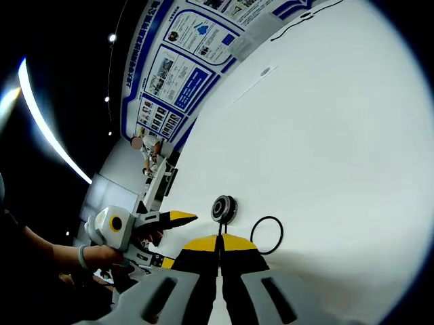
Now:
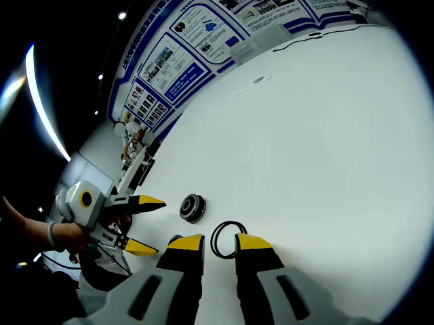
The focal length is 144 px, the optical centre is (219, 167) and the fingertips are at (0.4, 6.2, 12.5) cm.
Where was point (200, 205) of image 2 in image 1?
[231, 206]
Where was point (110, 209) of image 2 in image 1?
[141, 228]
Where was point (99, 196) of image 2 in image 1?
[129, 218]
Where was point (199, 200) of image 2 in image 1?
[229, 201]
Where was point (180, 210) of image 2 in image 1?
[212, 213]
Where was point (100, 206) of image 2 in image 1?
[131, 227]
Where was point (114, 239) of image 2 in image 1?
[149, 258]
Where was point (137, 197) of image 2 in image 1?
[168, 213]
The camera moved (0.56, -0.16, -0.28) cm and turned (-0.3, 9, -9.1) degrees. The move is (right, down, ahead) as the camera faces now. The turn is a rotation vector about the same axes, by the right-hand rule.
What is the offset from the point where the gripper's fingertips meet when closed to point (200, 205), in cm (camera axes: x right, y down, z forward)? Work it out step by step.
Match in image 1: (231, 206)
Lens distortion: small
Corrected for the turn = (231, 206) rotated by (0.3, -9, 9.1) degrees = (202, 205)
Parallax in x = 202 - 200 = 2 px, too small to triangulate
Depth by eye: about 19.5 cm
Right of the camera: about -2.7 cm
Down from the camera: about 5.3 cm
Offset = (right, down, depth) - fingertips = (-2.7, 5.3, 19.5) - (0.4, 6.2, 12.5) = (-3.1, -0.9, 7.0) cm
If I closed now, would that point be between the fingertips? no
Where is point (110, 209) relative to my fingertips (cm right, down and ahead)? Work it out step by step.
Match in image 1: (141, 228)
Lens distortion: too large to triangulate
Depth by eye: about 19.1 cm
Right of the camera: about -19.3 cm
Down from the camera: about 7.4 cm
Offset = (right, down, depth) - fingertips = (-19.3, 7.4, 19.1) - (0.4, 6.2, 12.5) = (-19.7, 1.2, 6.6) cm
If I closed now, would that point be between the fingertips? no
